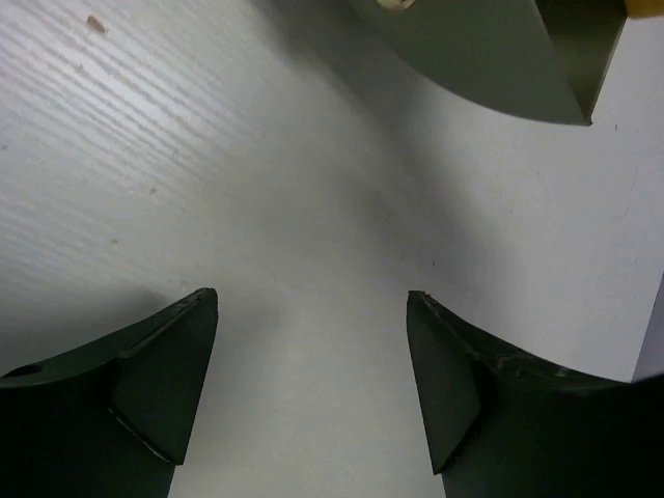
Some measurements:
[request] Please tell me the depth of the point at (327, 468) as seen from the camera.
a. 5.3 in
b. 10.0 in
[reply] b
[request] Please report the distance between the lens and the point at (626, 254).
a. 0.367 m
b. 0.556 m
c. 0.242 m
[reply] b
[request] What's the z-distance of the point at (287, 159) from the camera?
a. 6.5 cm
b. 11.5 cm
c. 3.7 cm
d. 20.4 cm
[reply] d
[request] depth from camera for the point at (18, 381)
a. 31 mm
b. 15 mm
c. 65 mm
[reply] c
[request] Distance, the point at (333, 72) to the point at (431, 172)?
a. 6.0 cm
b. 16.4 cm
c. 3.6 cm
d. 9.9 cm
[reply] d
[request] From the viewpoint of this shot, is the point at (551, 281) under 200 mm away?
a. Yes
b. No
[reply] b
